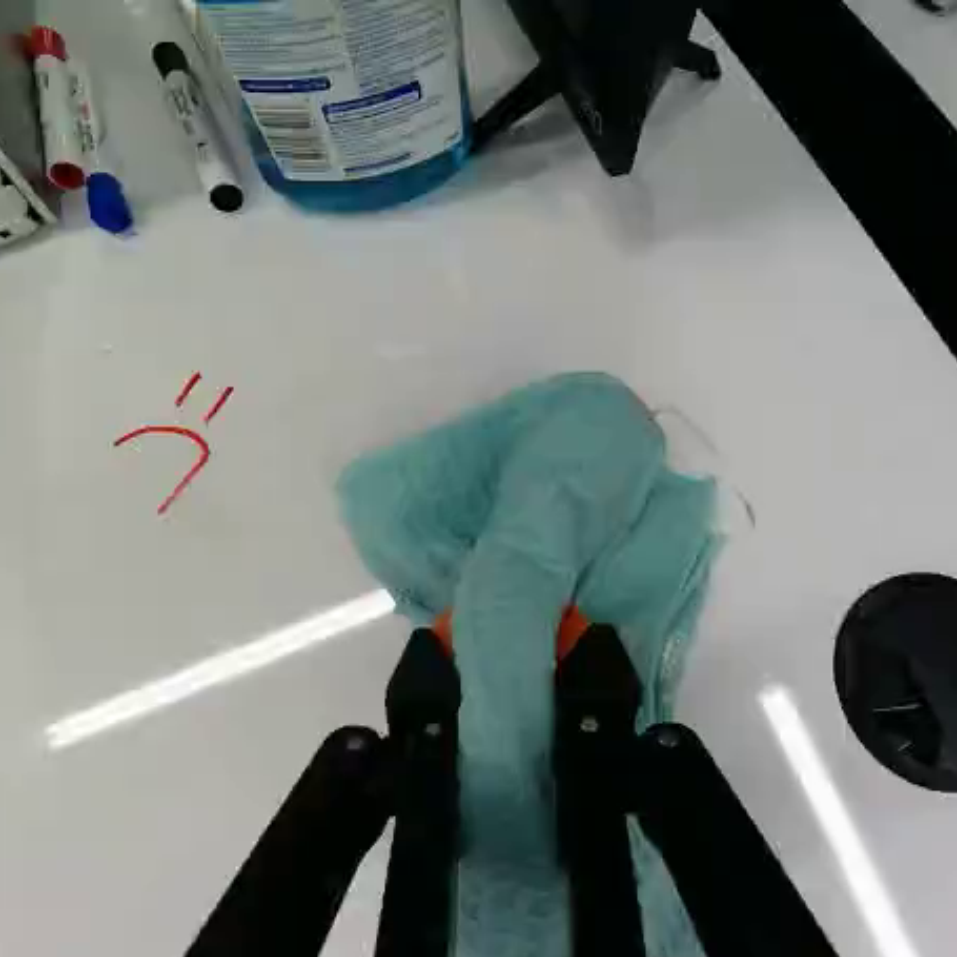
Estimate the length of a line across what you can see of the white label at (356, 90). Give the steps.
Physical size ≈ 9.4 cm
Edge pixels: (240, 90), (461, 90)
Size in the image = 461 - 240 = 221 px
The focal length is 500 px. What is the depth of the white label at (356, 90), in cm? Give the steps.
Depth = focal length × physical size / size in the image = 500 × 9.4 / 221 = 21.3 cm
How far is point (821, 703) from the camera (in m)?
0.21
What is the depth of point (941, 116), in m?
0.28
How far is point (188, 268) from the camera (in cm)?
26.3
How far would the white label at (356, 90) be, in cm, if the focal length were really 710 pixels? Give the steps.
Depth = focal length × physical size / size in the image = 710 × 9.4 / 221 = 30.2 cm
